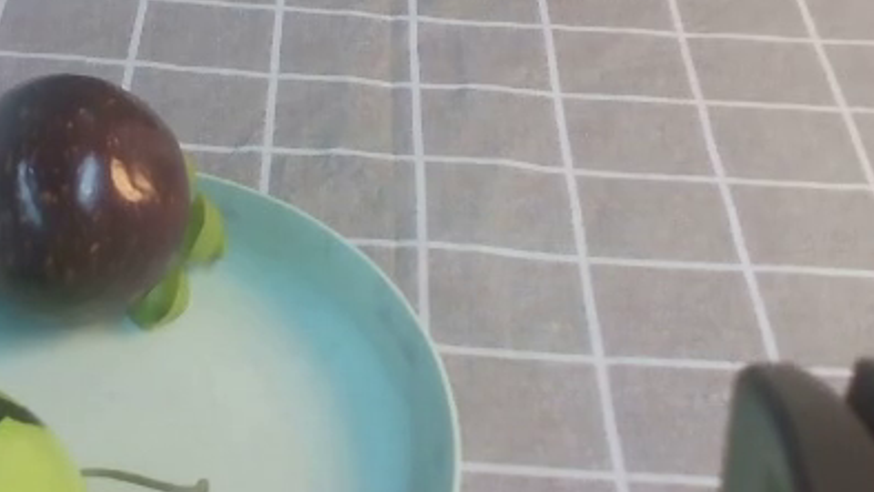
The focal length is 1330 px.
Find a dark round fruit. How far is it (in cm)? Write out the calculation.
Location: (67, 196)
Endpoints: (52, 312), (89, 76)
Size in pixels = sqrt((89 - 52)^2 + (312 - 76)^2) = 239 px
True size: about 6.3 cm
Depth = focal length * true size / size in pixels = 1330 * 6.3 / 239 = 35.1 cm
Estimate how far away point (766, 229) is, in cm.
42.5
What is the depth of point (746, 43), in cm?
50.6
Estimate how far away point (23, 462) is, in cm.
24.7
